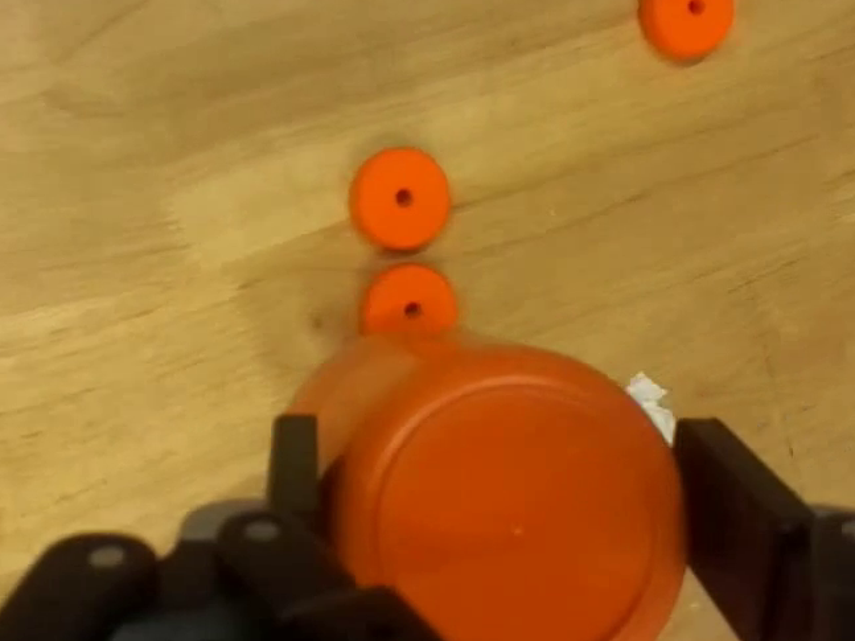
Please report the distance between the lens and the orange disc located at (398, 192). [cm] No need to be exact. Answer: The camera is 36 cm from the orange disc located at (398, 192).
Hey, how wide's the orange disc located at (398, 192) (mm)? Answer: I'd put it at 37 mm.
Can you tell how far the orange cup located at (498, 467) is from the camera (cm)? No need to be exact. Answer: That's 15 cm.
